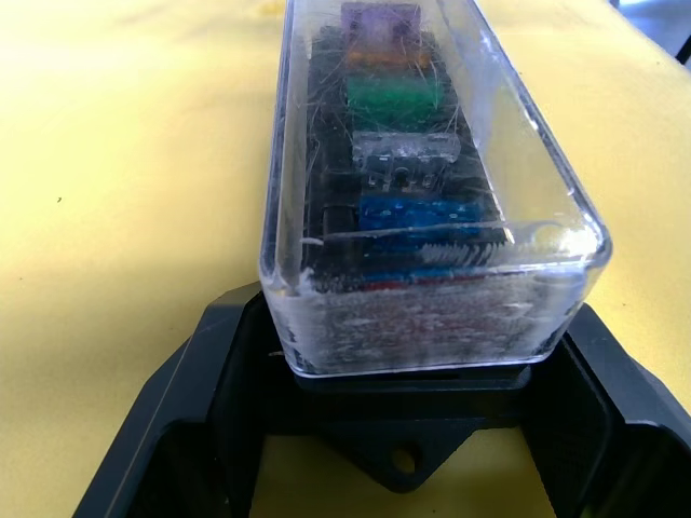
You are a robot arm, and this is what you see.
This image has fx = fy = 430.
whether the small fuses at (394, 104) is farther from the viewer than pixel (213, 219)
no

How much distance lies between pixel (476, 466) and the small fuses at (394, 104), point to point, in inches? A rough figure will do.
It comes to 3 in.

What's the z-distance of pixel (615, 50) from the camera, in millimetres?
Roughly 183 mm from the viewpoint.

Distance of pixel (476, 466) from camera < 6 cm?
no

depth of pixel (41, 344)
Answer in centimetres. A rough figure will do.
It's 9 cm away.

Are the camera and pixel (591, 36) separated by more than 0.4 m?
no

